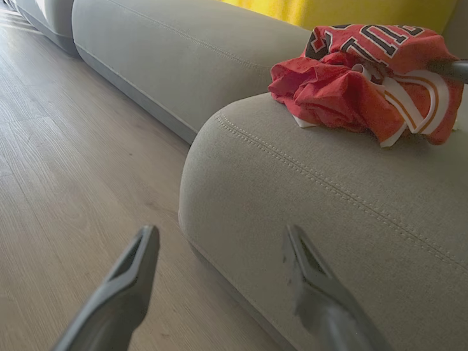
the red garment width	0.122 meters
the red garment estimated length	0.229 meters
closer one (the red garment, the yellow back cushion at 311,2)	The red garment
